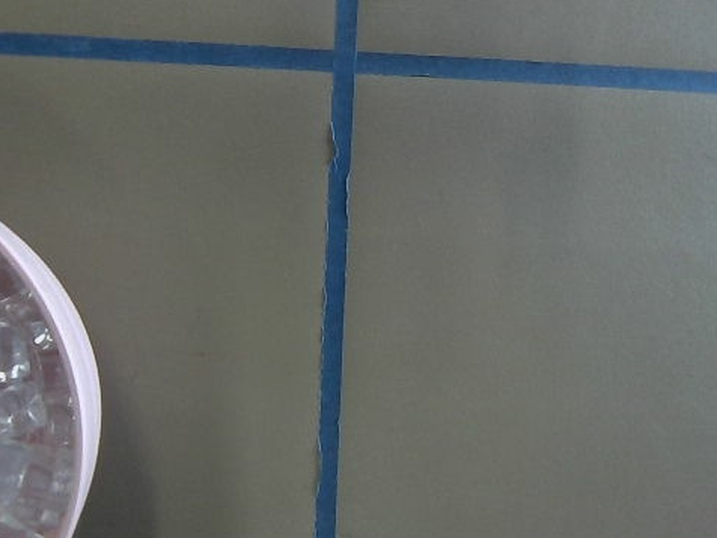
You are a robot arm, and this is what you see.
depth to point (249, 336):
33 cm
point (365, 433) ↔ point (265, 428) distance:
5 cm
estimated 3D distance, point (329, 88) to point (642, 493):
25 cm
